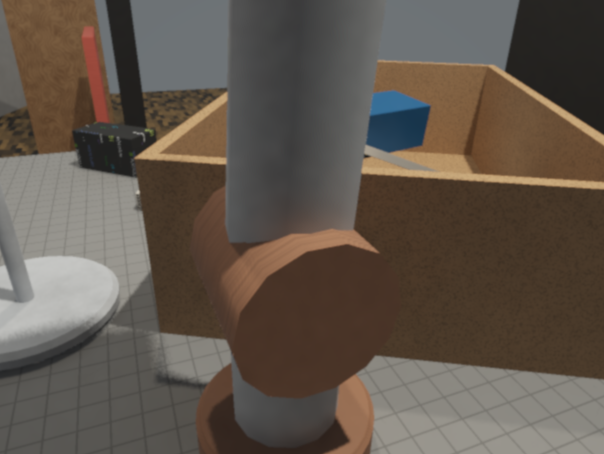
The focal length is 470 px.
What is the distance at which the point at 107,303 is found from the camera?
1.473 feet

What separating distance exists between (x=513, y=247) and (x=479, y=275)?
0.110 ft

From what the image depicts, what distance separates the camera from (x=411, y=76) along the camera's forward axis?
860 millimetres

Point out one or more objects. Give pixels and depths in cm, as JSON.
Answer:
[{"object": "box", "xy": [112, 147], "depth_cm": 77.0}]

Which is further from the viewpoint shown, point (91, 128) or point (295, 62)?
point (91, 128)

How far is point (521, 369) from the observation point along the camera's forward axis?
40.1 centimetres

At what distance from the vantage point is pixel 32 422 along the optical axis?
1.140 ft

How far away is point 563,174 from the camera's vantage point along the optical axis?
19.39 inches

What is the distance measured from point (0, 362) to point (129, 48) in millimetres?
2567

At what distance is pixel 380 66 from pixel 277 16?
0.723 meters

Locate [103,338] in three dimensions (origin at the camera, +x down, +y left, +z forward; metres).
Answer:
(0.102, 0.181, 0.430)

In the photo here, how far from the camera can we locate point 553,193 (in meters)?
0.328

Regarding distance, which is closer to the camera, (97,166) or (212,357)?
(212,357)

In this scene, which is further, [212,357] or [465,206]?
[212,357]

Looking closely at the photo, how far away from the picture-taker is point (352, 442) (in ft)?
0.971

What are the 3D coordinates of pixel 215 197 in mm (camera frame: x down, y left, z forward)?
(-18, 53, 284)

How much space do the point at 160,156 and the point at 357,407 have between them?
23.6 centimetres

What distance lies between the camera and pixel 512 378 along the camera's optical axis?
1.293ft
